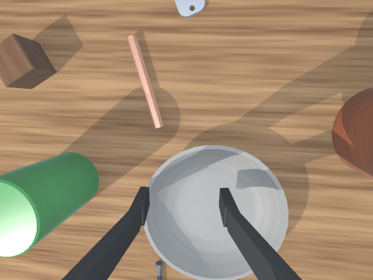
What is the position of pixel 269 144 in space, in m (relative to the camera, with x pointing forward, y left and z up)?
(0.182, -0.065, -0.003)

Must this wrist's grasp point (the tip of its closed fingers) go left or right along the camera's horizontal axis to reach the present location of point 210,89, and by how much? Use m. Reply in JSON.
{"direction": "right", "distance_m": 0.020}

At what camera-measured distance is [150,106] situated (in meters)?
0.181

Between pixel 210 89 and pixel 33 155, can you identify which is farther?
pixel 33 155

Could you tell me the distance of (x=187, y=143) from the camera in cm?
18.9

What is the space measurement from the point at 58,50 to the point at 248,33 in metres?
0.149

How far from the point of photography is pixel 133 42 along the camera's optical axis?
0.572ft

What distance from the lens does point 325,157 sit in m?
0.180

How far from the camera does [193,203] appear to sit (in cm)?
19.2

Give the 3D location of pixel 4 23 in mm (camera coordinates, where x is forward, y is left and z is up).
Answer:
(188, 147, 94)

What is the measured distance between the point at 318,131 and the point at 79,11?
0.206 meters

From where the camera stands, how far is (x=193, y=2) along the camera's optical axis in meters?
0.169

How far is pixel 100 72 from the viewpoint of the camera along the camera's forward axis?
0.187m

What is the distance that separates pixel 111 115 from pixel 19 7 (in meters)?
0.111

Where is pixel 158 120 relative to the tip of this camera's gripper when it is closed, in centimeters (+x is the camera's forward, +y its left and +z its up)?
(0.8, 2.0, 5.7)

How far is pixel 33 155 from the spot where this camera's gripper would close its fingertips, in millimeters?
138

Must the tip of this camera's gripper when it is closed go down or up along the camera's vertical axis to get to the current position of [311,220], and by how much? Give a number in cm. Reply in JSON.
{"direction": "down", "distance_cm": 2.3}

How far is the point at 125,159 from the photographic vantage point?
0.643ft

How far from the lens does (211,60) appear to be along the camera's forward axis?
0.177m

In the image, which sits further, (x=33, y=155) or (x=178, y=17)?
(x=33, y=155)

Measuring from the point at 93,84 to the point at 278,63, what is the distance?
0.144 metres

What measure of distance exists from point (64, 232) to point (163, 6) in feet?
0.686

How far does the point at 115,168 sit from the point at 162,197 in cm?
4.7

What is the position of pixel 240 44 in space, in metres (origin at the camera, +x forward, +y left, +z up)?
(0.173, -0.040, 0.071)
